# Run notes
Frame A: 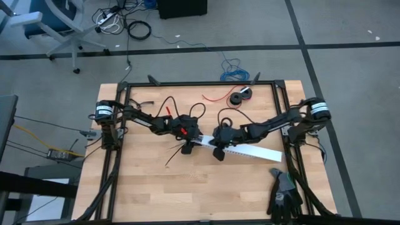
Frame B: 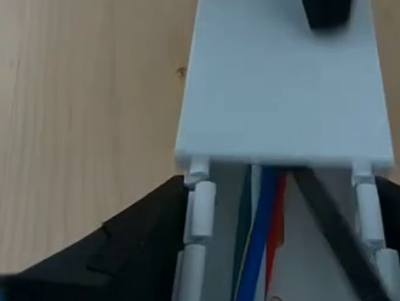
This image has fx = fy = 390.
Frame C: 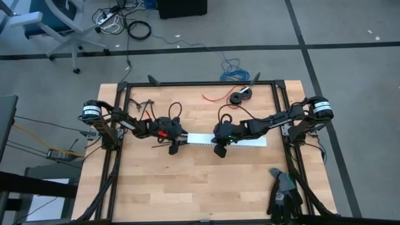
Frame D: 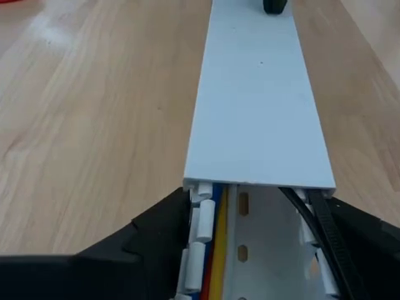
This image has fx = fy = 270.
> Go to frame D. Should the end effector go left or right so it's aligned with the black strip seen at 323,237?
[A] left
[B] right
[B]
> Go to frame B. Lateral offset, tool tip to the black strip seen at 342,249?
1.1 centimeters to the right
